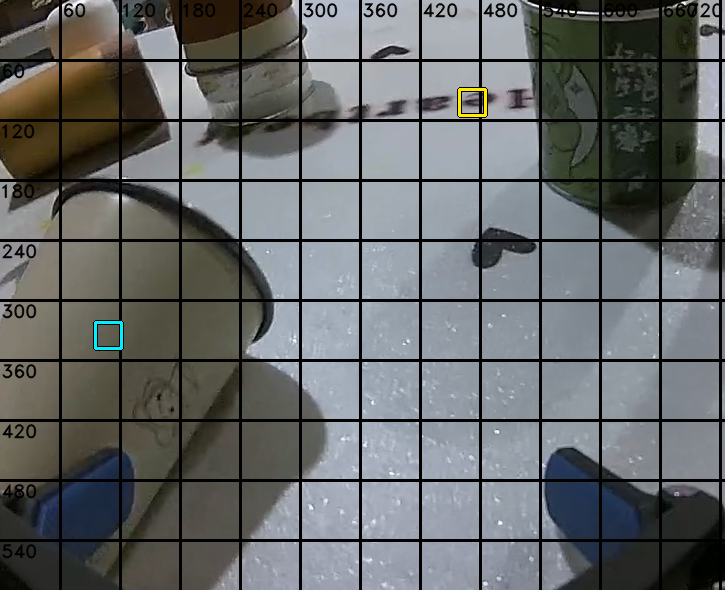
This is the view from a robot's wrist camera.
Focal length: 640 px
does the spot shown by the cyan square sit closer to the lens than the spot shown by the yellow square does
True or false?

true

